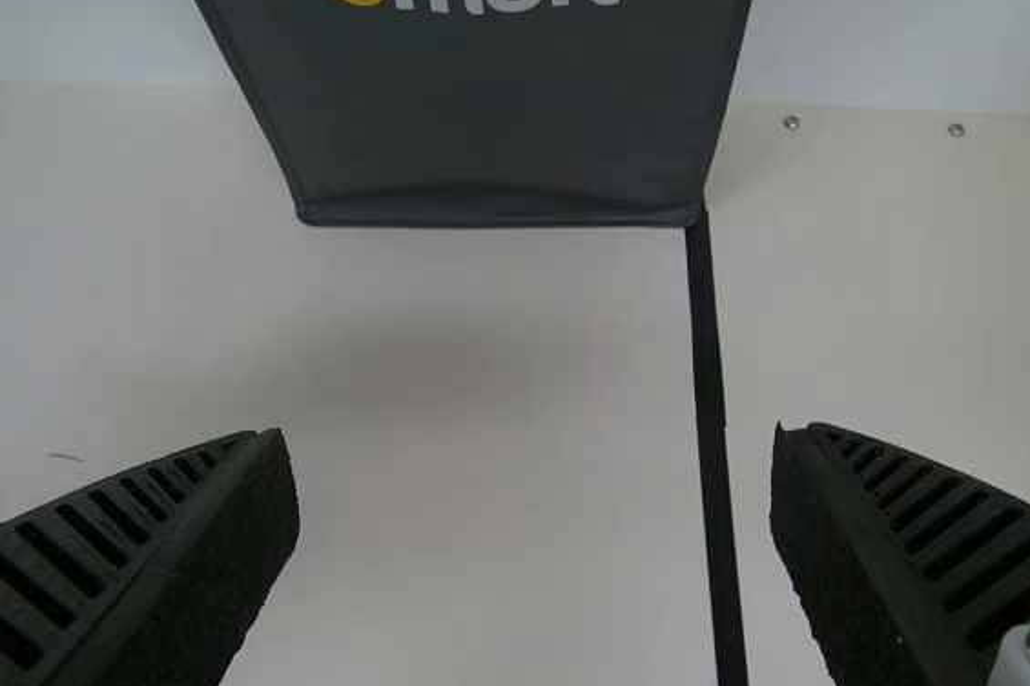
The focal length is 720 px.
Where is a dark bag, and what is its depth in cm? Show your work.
Location: (467, 95)
Endpoints: (247, 94), (726, 94)
Apparent span = 726 - 247 = 479 px
True span ≈ 28.8 cm
Distance = focal length · true span / apparent span = 720 · 28.8 / 479 = 43.3 cm
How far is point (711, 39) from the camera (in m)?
0.391
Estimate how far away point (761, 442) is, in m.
0.469
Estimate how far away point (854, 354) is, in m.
0.500
